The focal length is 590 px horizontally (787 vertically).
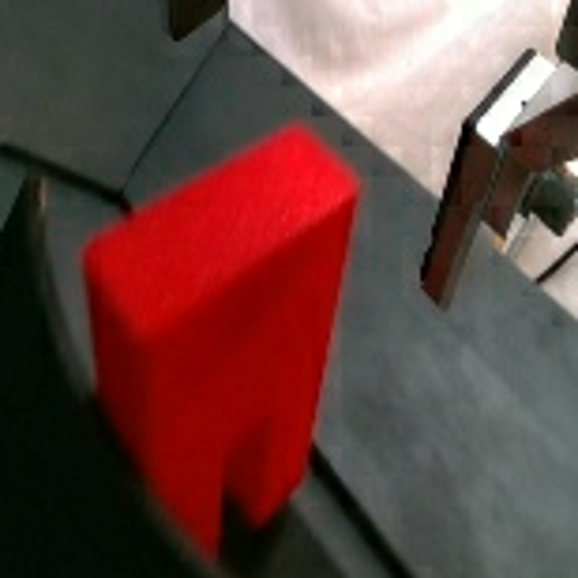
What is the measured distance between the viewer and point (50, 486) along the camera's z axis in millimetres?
141

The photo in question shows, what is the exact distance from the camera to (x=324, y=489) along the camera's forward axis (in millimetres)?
350

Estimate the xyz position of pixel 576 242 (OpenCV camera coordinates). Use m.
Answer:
(0.248, -0.031, 0.512)

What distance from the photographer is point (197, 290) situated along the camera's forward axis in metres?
0.118

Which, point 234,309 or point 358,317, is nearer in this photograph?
point 234,309

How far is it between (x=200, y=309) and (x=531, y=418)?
312 mm

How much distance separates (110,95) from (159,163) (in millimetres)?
56

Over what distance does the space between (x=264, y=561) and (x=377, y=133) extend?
46.1 cm

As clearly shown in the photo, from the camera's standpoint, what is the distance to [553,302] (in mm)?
427

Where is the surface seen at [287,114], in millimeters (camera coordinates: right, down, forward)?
(-2, -118, 525)

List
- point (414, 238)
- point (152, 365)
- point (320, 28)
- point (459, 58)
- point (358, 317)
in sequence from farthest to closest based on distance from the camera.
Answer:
point (320, 28), point (459, 58), point (414, 238), point (358, 317), point (152, 365)

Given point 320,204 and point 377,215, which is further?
point 377,215

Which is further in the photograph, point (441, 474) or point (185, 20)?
point (441, 474)

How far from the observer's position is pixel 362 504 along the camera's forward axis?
1.110 ft

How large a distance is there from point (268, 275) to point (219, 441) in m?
0.040

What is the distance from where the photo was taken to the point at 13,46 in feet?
1.248

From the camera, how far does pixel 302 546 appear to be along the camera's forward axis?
21.4cm

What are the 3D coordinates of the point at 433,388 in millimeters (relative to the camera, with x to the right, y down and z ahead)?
(92, 47, 381)

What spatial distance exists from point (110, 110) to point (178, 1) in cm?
33.3

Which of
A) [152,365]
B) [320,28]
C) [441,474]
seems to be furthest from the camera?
[320,28]

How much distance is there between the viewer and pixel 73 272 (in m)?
0.331

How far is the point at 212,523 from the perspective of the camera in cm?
17.6

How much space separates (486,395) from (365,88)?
33.7cm
